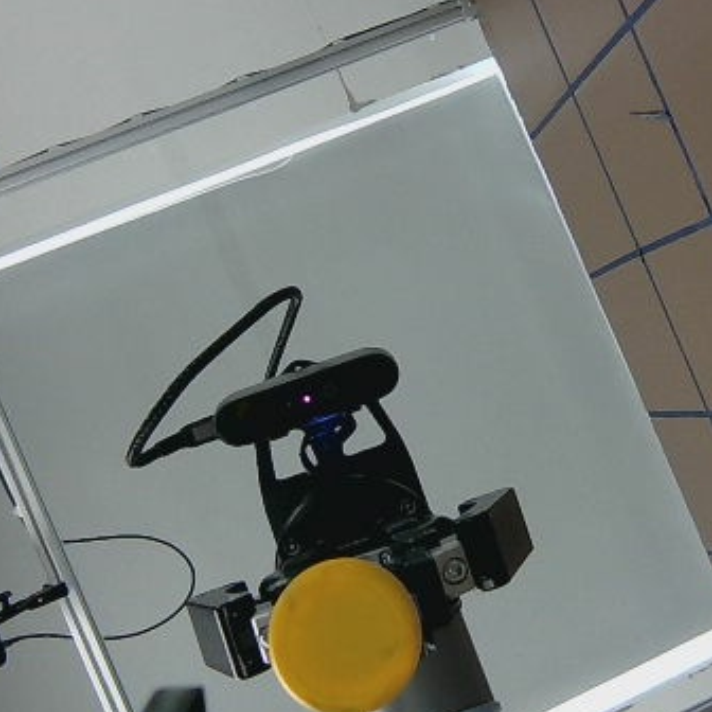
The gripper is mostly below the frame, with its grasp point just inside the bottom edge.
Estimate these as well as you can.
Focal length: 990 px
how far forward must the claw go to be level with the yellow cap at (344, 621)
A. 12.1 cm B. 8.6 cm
B
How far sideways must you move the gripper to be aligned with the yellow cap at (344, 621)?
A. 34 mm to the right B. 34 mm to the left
B
